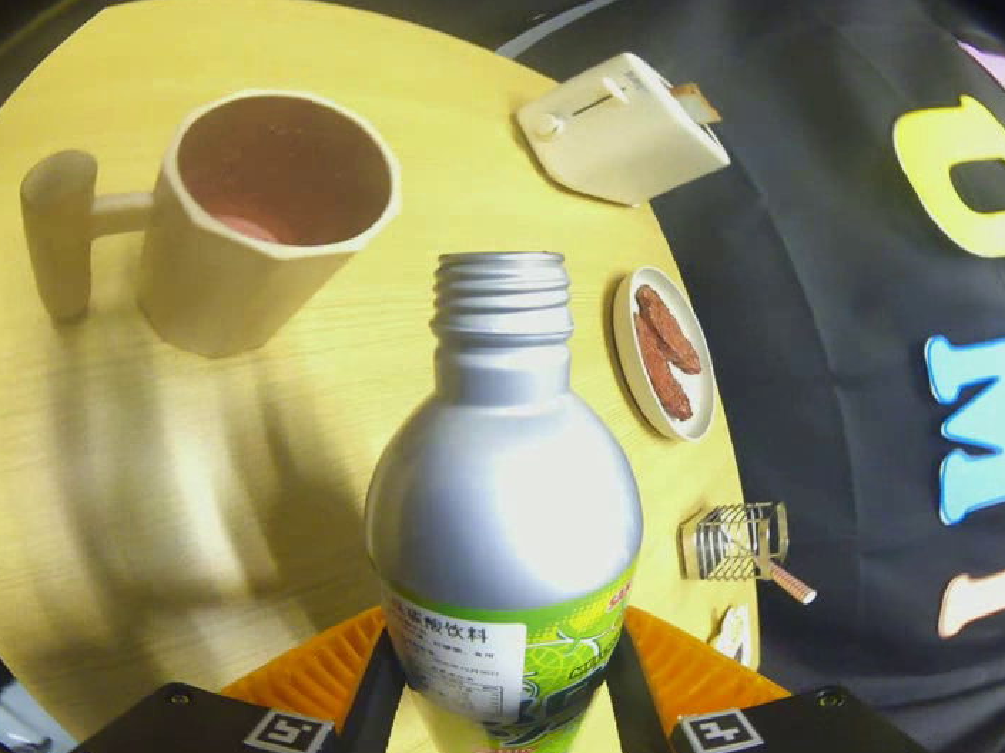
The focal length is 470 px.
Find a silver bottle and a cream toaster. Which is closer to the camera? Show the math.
Silver bottle: pixel (502, 495), depth ~ 8.2 cm
Cream toaster: pixel (620, 126), depth ~ 34.6 cm
Depths: 8.2 < 34.6
Closer: silver bottle
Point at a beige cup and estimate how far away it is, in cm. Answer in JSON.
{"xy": [265, 218], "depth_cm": 18.9}
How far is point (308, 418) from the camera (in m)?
0.22
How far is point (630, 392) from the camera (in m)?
0.43
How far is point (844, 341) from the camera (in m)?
0.56
